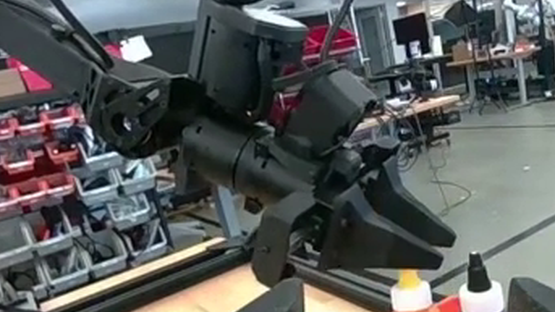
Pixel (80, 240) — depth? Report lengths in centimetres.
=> 223.3 cm
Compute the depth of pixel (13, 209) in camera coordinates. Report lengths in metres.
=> 2.125 m
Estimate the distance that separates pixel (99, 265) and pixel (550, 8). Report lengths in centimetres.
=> 526.3 cm
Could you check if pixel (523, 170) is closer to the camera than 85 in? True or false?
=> false
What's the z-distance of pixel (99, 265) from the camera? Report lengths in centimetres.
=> 223.3 cm
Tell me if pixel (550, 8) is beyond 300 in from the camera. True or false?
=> false
